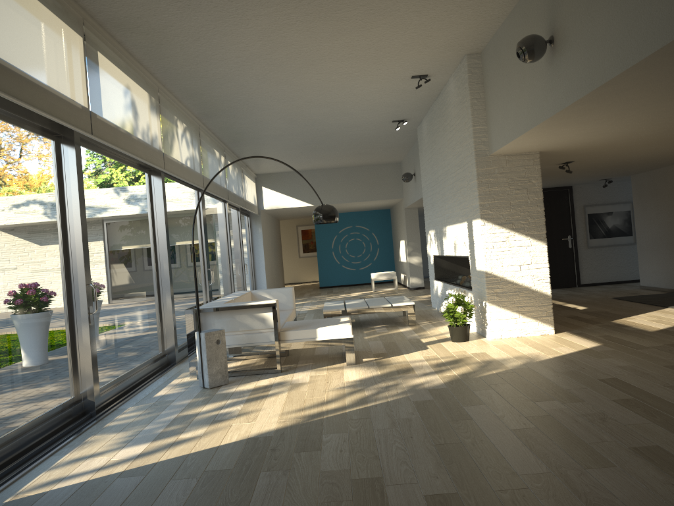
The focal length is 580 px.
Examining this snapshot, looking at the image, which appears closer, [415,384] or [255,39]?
[415,384]

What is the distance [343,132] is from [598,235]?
5.39m

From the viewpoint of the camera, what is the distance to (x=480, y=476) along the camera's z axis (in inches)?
104

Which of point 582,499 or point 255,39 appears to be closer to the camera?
point 582,499

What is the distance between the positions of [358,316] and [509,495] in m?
6.94

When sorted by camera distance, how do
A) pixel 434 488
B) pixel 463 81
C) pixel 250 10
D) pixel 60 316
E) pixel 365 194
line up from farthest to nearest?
pixel 365 194 > pixel 463 81 > pixel 250 10 > pixel 60 316 > pixel 434 488

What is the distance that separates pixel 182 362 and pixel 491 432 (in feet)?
13.2

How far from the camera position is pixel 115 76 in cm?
503

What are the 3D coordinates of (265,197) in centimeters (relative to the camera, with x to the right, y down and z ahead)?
(-170, -113, 1393)

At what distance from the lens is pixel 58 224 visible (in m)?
4.30

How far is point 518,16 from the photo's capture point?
498cm

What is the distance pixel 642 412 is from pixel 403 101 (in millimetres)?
5611

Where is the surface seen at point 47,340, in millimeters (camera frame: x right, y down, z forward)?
(-1983, 648, 3992)

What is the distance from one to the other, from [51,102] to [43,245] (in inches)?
38.5

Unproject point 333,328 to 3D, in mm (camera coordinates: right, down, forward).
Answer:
(-34, 772, 5437)

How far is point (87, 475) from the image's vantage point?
121 inches

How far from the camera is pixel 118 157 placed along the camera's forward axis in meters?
5.36

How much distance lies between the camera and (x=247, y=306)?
17.5ft

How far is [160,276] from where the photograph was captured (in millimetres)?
6247

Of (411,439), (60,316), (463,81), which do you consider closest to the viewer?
(411,439)

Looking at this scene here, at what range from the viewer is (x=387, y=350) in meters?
6.08

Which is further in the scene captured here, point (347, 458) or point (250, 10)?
point (250, 10)

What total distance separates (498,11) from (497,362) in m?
3.06
